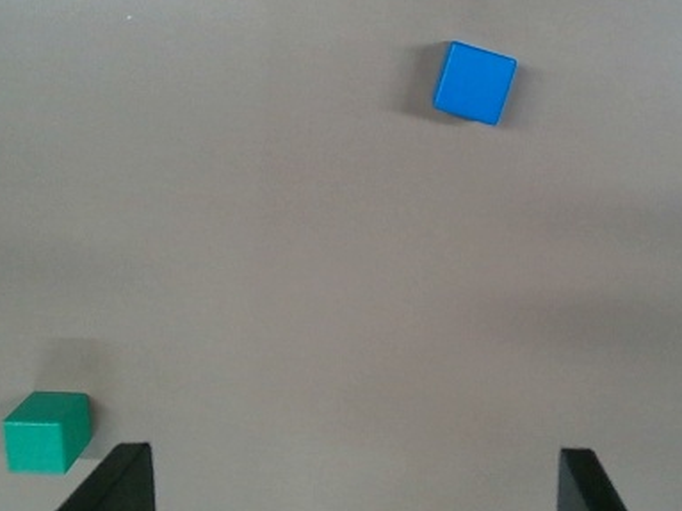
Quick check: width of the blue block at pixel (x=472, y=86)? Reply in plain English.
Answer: The blue block at pixel (x=472, y=86) has a width of 5.0 centimetres.
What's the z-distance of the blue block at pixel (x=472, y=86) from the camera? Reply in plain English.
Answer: The blue block at pixel (x=472, y=86) appears at a camera distance of 49.8 centimetres.
